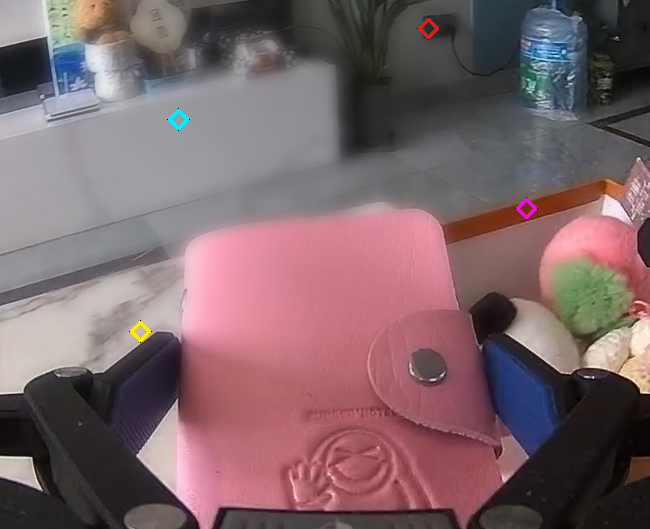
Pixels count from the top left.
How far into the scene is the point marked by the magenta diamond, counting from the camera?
15.8 in

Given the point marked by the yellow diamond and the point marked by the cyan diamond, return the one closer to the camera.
the point marked by the yellow diamond

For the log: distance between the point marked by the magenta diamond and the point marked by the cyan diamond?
49.7 in

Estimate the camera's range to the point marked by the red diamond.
82.7 in

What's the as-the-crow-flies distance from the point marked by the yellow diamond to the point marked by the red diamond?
76.2 in

